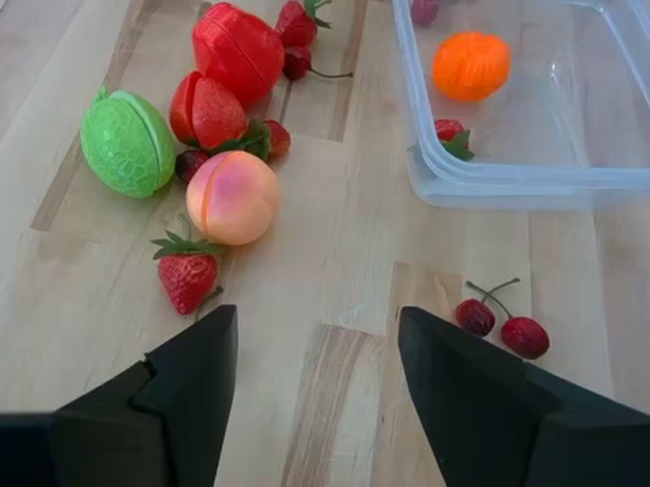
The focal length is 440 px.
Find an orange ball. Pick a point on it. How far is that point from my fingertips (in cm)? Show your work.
Where the fingertips would meet: pixel (320, 324), depth ≈ 11.0 cm
Orange ball: pixel (473, 54), depth ≈ 29.3 cm
Forward = object depth − fingertip depth = 29.3 − 11.0 = 18.3 cm
Right of the fingertips ≈ 12.0 cm
Down from the fingertips ≈ -14.9 cm
Total distance = √(forward² + right² + down²) = √(18.3² + 12.0² + (-14.9)²) = 26.5 cm
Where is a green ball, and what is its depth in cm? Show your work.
Pixel: (127, 141)
Edges: (82, 120), (173, 166)
Size in pixels = √((173 − 82)² + (166 − 120)²) = 102 px
Actual size ≈ 5.8 cm
Depth = focal length × actual size ÷ size in pixels = 440 × 5.8 ÷ 102 = 25.0 cm
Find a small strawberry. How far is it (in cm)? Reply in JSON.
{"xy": [280, 137], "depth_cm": 28.6}
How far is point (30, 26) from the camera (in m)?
0.33
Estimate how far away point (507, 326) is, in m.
0.25
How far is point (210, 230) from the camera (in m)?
0.24
